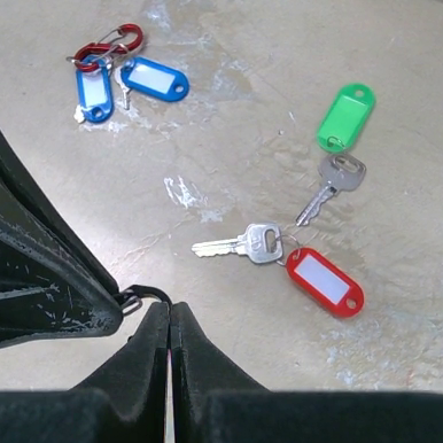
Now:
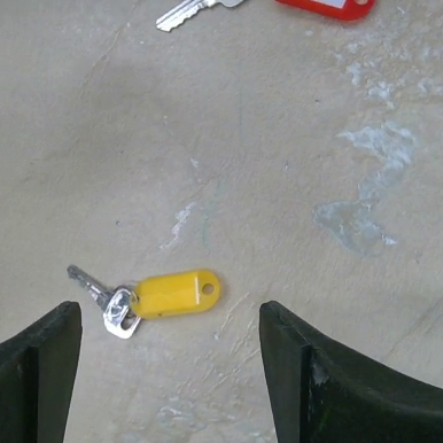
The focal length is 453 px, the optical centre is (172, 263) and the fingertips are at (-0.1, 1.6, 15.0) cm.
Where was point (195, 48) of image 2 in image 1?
[216, 279]
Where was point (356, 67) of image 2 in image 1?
[333, 350]
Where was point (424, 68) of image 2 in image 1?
[381, 374]
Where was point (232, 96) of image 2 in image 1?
[232, 330]
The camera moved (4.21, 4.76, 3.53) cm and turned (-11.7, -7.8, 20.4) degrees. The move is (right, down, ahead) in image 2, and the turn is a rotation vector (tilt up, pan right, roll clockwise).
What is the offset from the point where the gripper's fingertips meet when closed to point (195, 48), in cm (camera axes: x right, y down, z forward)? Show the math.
Same point in image 1: (216, 279)
Lens distortion: small
With the camera's turn undone = (216, 279) rotated by (11.7, 7.8, -20.4) degrees = (266, 158)
Shift in y = 158 - 48 = 110 px
Pixels from centre = 158 - 263 = -105 px
Depth = (focal length * move down - pixels from centre * move ahead) / shift = (453 * 4.76 - (-105) * 3.53) / 110 = (2156.28 - (-370.65)) / 110 = 2526.93 / 110 = 23.0 cm
Right of the camera = (x - centre x) * depth / focal length = (195 - 172) * 23.0 / 453 = 1.2 cm
Down from the camera = (y - centre y) * depth / focal length = (48 - 263) * 23.0 / 453 = -10.9 cm
From the fingertips = (right, down, depth) - fingertips = (1.2, -10.9, 23.0) - (-0.1, 1.6, 15.0) = (1.3, -12.5, 8.0) cm
Is that point where the fingertips would close? no
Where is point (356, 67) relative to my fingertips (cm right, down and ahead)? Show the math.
Same point in image 1: (333, 350)
Lens distortion: small
With the camera's turn undone = (333, 350) rotated by (11.7, 7.8, -20.4) degrees = (410, 185)
Shift in y = 185 - 67 = 118 px
Pixels from centre = 185 - 263 = -78 px
Depth = (focal length * move down - pixels from centre * move ahead) / shift = (453 * 4.76 - (-78) * 3.53) / 118 = (2156.28 - (-275.34)) / 118 = 2431.62 / 118 = 20.6 cm
Right of the camera: about 8.5 cm
Down from the camera: about -9.1 cm
From the fingertips = (right, down, depth) - fingertips = (8.5, -9.1, 20.6) - (-0.1, 1.6, 15.0) = (8.6, -10.7, 5.6) cm
Is that point where the fingertips would close? no
